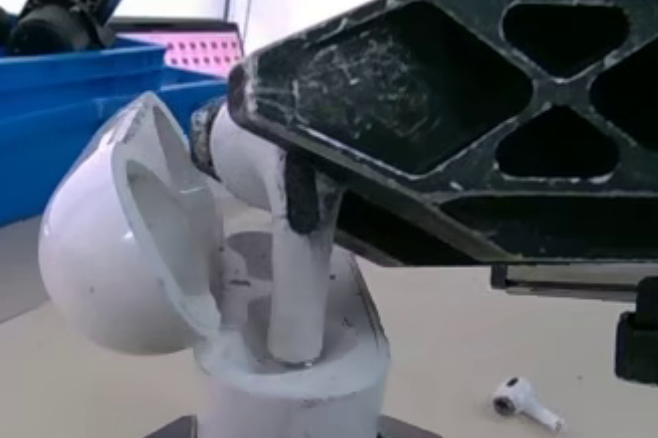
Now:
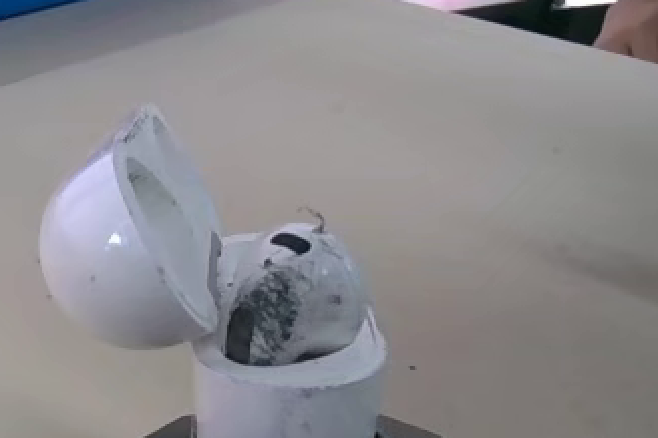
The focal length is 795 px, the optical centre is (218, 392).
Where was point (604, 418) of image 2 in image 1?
out of view
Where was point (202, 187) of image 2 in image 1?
moved
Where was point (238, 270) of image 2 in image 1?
moved
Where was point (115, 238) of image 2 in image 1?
moved
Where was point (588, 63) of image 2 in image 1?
hidden
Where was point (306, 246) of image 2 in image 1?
moved
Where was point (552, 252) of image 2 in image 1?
out of view
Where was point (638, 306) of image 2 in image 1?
out of view
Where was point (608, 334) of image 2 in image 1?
out of view
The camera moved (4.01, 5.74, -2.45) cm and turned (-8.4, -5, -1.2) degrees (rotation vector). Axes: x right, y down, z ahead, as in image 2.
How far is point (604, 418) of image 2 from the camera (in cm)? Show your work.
Same point in image 1: out of view, so can't triangulate
Depth ≈ 20.4 cm
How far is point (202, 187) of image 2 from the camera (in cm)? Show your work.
Same point in image 1: it moved, so can't triangulate
Depth ≈ 8.9 cm
